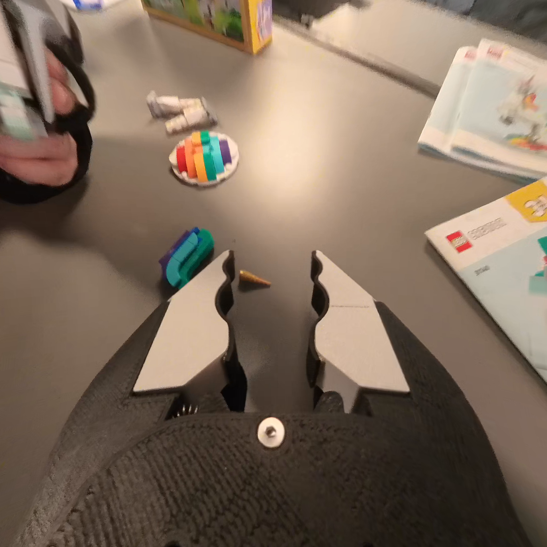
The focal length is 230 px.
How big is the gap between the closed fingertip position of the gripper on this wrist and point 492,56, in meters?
0.344

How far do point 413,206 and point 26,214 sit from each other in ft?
1.090

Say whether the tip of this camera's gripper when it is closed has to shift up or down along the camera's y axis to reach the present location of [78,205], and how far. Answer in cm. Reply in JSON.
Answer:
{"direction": "up", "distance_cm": 4.6}

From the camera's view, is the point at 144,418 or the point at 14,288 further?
the point at 14,288

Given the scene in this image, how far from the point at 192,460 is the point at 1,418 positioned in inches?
7.16

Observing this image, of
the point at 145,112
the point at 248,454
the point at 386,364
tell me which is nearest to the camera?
the point at 248,454

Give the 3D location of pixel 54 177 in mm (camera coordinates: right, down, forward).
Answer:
(-165, -72, 173)

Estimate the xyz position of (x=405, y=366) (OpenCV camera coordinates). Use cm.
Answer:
(3.9, 2.8, 6.8)

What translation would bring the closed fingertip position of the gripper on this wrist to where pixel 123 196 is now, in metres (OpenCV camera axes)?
(-0.134, -0.056, 0.052)

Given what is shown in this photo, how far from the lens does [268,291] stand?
0.168m

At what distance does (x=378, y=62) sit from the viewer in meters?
0.273

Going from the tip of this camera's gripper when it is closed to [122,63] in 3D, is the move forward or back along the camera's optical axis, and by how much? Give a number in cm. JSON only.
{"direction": "forward", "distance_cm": 13.0}

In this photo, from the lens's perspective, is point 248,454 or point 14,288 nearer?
point 248,454

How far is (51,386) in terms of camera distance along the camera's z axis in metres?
0.146

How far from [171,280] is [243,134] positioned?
6.65 inches

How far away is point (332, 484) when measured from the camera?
0.140 feet

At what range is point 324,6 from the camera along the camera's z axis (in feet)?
1.094

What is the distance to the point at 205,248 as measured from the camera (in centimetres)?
17.0

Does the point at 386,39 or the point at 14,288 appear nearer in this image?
the point at 14,288

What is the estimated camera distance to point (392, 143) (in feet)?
0.730

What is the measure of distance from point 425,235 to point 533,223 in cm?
8.3

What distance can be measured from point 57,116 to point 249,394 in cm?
21.0

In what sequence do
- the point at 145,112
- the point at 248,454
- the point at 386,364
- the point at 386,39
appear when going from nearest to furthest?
1. the point at 248,454
2. the point at 386,364
3. the point at 145,112
4. the point at 386,39

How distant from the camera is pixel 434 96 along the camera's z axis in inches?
9.74

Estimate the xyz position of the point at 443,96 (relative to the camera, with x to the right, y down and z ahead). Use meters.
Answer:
(0.176, -0.183, 0.237)

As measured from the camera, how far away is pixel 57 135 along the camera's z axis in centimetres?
16.3

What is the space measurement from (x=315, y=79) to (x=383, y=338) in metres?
0.307
